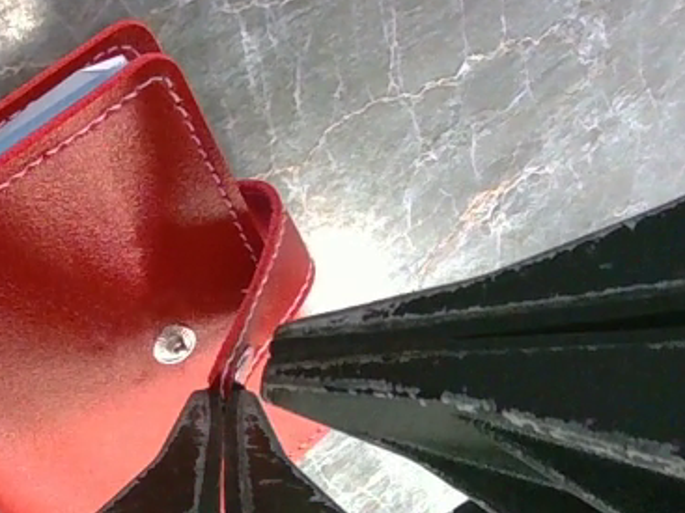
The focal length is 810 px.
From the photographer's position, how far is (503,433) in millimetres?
113

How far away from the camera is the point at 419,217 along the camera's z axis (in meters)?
0.21

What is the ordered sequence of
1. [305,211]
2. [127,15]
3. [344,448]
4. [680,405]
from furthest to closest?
[344,448] → [305,211] → [127,15] → [680,405]

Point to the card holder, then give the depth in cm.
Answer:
[28,297], 12.2 cm

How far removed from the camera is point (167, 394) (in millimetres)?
145

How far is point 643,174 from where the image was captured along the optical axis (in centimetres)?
25.9

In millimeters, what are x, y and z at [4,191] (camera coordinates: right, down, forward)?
(-50, -10, 115)

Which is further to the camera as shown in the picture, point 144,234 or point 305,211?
point 305,211

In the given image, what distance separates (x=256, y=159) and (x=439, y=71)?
0.160ft

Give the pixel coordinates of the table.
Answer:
(551, 10)

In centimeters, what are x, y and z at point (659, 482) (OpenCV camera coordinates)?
(4.2, 3.0, 11.2)

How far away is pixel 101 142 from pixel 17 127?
1.6 centimetres

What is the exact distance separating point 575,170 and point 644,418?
154mm

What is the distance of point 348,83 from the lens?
0.570 ft

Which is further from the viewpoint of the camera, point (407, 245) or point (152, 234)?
point (407, 245)

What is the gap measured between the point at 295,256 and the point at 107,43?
5.0 centimetres

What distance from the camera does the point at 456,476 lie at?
0.13 meters

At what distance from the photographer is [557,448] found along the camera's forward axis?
0.371 ft

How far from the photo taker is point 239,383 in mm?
140
